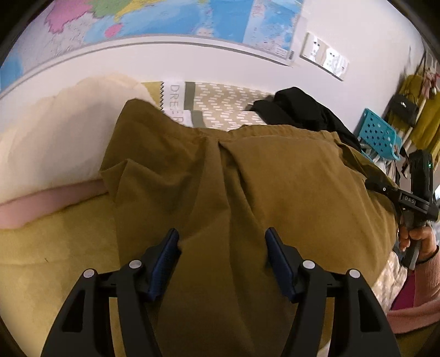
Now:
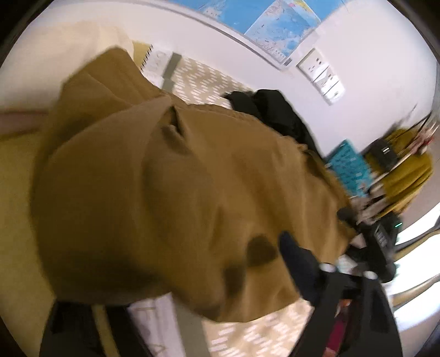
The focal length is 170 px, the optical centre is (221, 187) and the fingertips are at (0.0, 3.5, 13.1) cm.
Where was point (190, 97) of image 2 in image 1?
[222, 121]
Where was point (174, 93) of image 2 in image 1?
[207, 124]
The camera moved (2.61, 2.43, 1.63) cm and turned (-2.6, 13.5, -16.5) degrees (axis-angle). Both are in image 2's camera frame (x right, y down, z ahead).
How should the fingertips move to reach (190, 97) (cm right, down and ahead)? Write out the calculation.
In image 1: (222, 121)
Lens distortion: too large to triangulate
Estimated depth ≈ 26.9 cm
Right of the camera ≈ -5.5 cm
Down from the camera ≈ -16.0 cm
Offset = (right, down, depth) − fingertips = (-5.5, -16.0, 26.9) − (0.0, 3.5, 13.1) = (-5.5, -19.5, 13.8) cm
Between the fingers? no
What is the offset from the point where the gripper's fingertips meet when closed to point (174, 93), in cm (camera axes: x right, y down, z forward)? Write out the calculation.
In image 1: (207, 124)
Lens distortion: too large to triangulate
Estimated depth ≈ 25.1 cm
Right of the camera ≈ -8.0 cm
Down from the camera ≈ -16.2 cm
Offset = (right, down, depth) − fingertips = (-8.0, -16.2, 25.1) − (0.0, 3.5, 13.1) = (-8.0, -19.7, 12.0) cm
Between the fingers? no
